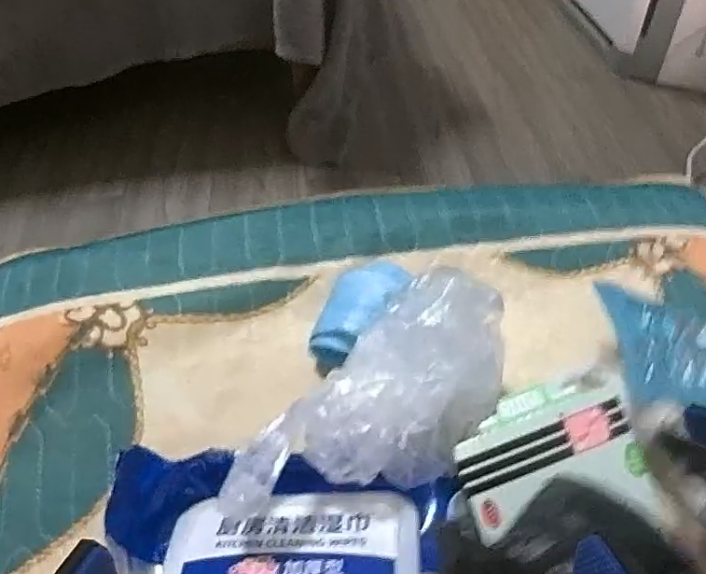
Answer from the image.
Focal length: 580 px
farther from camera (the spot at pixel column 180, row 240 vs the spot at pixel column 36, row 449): The spot at pixel column 180, row 240
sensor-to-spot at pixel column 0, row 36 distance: 58.0 cm
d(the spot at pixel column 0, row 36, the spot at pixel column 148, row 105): 28.6 cm
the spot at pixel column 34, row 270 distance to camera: 30.8 cm
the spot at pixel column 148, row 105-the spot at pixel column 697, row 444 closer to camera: The spot at pixel column 697, row 444
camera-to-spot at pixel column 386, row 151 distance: 75.7 cm
